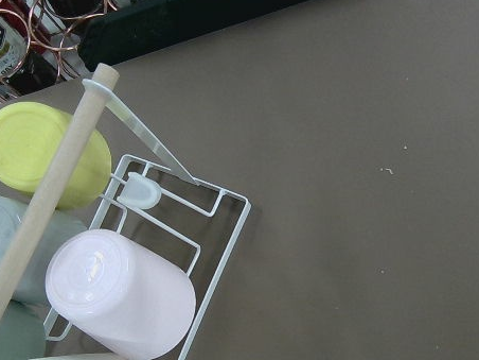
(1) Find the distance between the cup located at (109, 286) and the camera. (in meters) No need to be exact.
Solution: 0.28
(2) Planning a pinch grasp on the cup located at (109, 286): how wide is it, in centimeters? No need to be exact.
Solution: 6
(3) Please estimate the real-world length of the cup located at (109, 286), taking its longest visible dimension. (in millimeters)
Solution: 101
